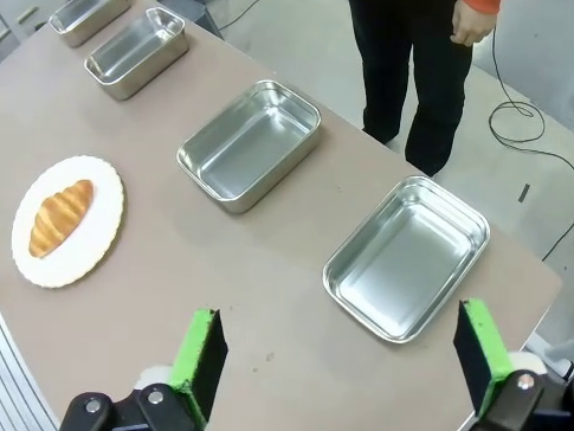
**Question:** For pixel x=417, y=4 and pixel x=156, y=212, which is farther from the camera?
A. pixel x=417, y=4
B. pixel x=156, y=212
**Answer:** A

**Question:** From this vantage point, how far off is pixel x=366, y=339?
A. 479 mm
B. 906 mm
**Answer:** A

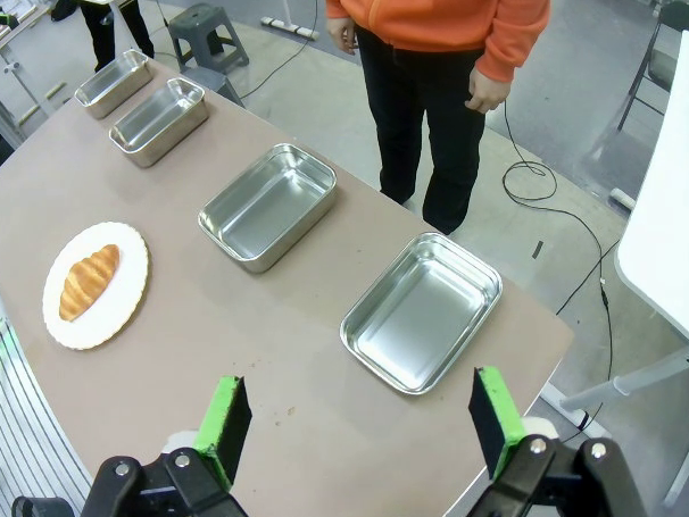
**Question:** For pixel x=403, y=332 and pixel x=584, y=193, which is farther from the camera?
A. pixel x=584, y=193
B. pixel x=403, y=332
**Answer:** A

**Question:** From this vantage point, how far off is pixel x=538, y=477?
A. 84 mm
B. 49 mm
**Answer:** A

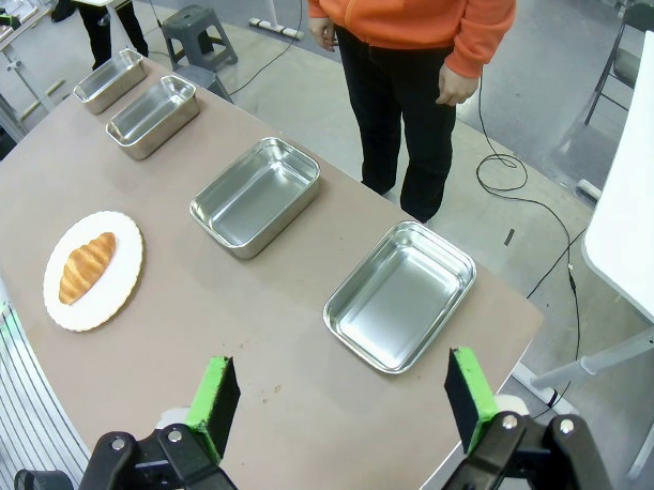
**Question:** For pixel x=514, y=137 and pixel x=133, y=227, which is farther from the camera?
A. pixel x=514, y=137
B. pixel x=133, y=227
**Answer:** A

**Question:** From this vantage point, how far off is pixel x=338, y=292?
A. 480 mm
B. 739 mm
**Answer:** A

